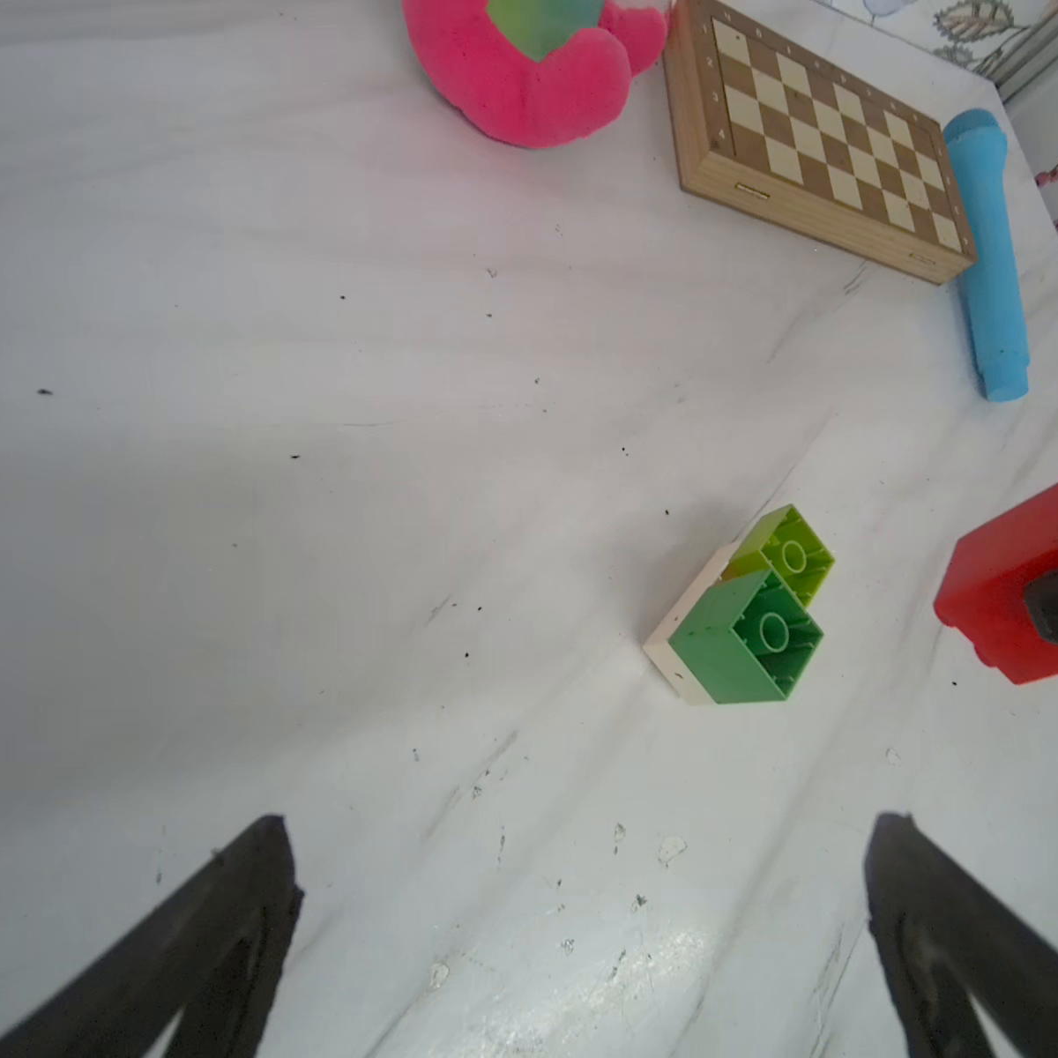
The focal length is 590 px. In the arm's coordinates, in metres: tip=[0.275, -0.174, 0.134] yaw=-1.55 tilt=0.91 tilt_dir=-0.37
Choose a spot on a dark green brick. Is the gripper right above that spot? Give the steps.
Dark green brick: at (744, 641)
Where the gripper would land: (422, 798)
Gap right in the picture ≈ 0.091 m
Gap up in the picture ≈ 0.046 m
Picture right, in the arm's axes = (cos(yaw), sin(yaw)) = (cos(-1.55), sin(-1.55)) = (0.021, -1.000)
Picture up, in the arm's axes = (-sin(yaw), cos(yaw)) = (1.000, 0.021)
Move = gap right · picture right + gap up · picture up = 0.091 · (0.021, -1.000) + 0.046 · (1.000, 0.021) = (0.048, -0.090) m
New position = tip + move = (0.275, -0.174) + (0.048, -0.090) = (0.323, -0.264) m
Length of the move = √(0.048² + (-0.090)²) = 0.102 m
Lined up (within 0.02 m)? 0.102 ≥ 0.02, so no
